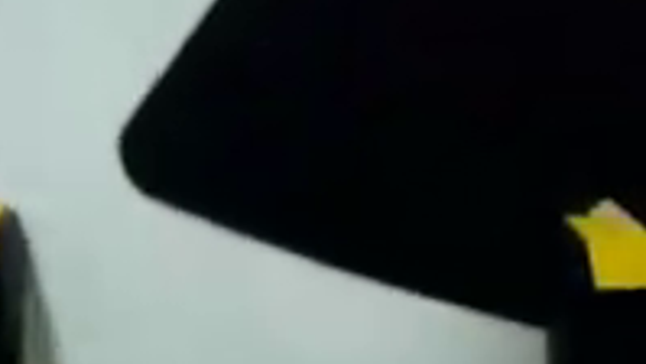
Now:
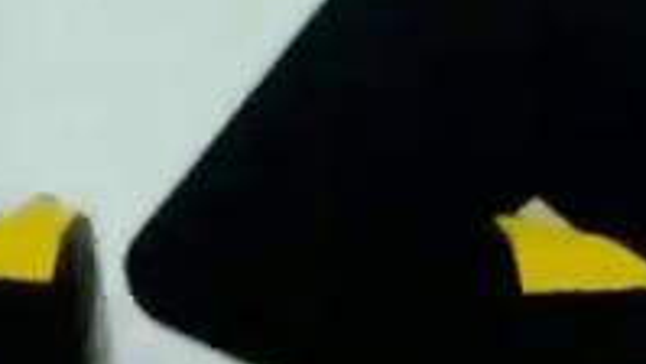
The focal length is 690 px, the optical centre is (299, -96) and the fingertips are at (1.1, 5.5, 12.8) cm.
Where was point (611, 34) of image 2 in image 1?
out of view
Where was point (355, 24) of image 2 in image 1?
out of view
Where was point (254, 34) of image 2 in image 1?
out of view
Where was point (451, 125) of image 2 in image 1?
[422, 26]
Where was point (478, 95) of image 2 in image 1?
out of view
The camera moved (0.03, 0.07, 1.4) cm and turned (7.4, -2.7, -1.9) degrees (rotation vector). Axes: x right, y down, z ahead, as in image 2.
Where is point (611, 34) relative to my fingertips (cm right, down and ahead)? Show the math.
Match in image 1: out of view, so can't triangulate
Depth by eye ≈ 18.3 cm
Right of the camera ≈ 9.0 cm
Down from the camera ≈ 3.7 cm
From the fingertips = (right, down, depth) - fingertips = (9.0, 3.7, 18.3) - (1.1, 5.5, 12.8) = (7.9, -1.8, 5.5) cm
Between the fingers? no
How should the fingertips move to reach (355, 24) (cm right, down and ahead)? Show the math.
Match in image 1: out of view, so can't triangulate
Depth by eye ≈ 18.6 cm
Right of the camera = (x - centre x) × depth / focal length = (355 - 299) × 18.6 / 690 = 1.5 cm
Down from the camera = (y - centre y) × depth / focal length = (24 - (-96)) × 18.6 / 690 = 3.2 cm
From the fingertips = (right, down, depth) - fingertips = (1.5, 3.2, 18.6) - (1.1, 5.5, 12.8) = (0.4, -2.3, 5.8) cm
Between the fingers? no
